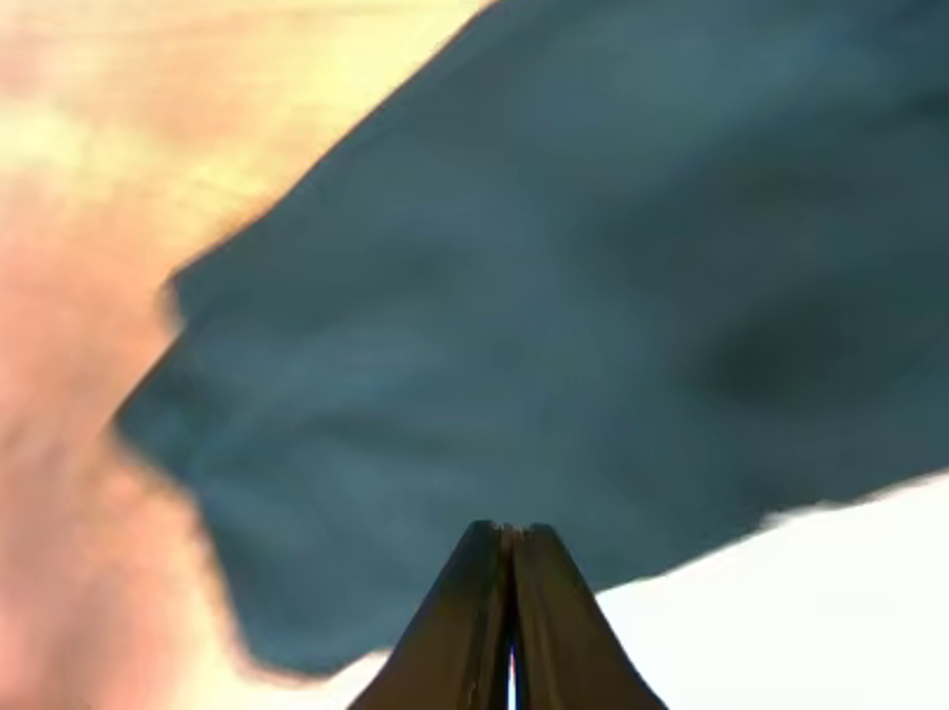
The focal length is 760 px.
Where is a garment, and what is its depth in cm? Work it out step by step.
Pixel: (680, 280)
Edge pixels: (493, 3), (697, 555)
Apparent span = √((697 - 493)² + (555 - 3)²) = 588 px
Real span ≈ 18.9 cm
Depth = focal length × real span / apparent span = 760 × 18.9 / 588 = 24.4 cm
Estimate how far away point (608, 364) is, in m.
0.245
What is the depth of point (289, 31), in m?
0.281
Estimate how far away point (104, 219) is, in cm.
33.8
